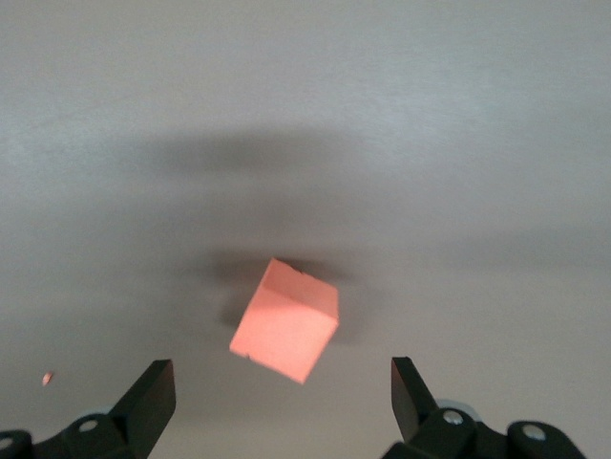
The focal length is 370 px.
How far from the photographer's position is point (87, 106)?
0.304m

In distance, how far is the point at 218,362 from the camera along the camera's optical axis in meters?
0.360

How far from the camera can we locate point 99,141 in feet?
1.019

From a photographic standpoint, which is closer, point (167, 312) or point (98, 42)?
point (98, 42)

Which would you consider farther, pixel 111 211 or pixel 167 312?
pixel 167 312

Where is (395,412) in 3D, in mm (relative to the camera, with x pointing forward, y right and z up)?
(144, 34, -71)

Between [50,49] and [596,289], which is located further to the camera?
[596,289]

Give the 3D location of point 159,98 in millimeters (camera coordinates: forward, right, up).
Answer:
(299, -121, 108)

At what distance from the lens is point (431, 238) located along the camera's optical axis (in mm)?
317

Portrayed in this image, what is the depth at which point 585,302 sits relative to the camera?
32.5 cm

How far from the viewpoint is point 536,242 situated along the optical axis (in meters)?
0.313

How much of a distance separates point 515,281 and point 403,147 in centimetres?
15.5

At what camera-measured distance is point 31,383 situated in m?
0.377

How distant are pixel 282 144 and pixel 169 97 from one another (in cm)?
9.9

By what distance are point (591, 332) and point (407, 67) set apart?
287 mm

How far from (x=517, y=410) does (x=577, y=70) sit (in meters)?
0.307

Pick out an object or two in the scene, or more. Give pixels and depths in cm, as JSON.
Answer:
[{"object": "tiny orange crumb", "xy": [48, 379], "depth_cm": 37.4}, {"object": "orange block", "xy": [285, 333], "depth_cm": 27.1}]

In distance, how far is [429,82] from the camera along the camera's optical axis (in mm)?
286
